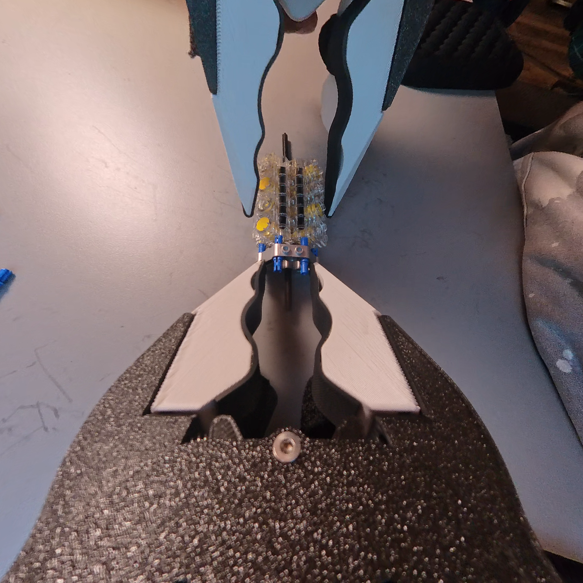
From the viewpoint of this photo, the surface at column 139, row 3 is 9.2 in away.
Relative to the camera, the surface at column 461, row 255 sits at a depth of 7.7 in.
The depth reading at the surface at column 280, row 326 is 6.2 in.
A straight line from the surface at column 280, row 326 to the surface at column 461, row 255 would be 6.2 in long.
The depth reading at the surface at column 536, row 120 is 13.1 in.
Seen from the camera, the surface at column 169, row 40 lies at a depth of 8.8 in.
